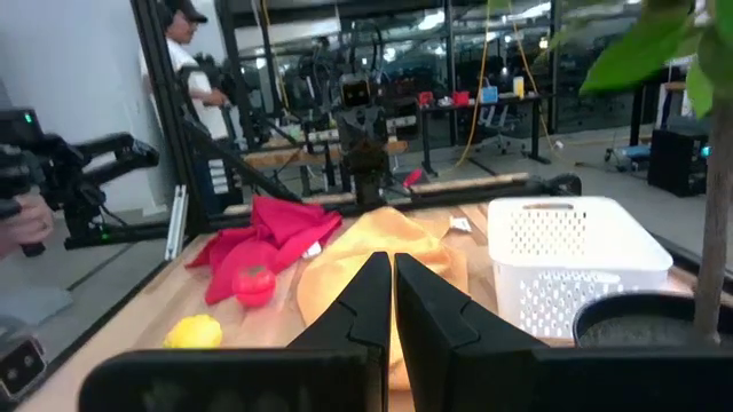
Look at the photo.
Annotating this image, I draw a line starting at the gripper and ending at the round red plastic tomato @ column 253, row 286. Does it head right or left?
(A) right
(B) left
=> (B)
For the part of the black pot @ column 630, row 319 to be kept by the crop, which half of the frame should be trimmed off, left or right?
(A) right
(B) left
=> (B)
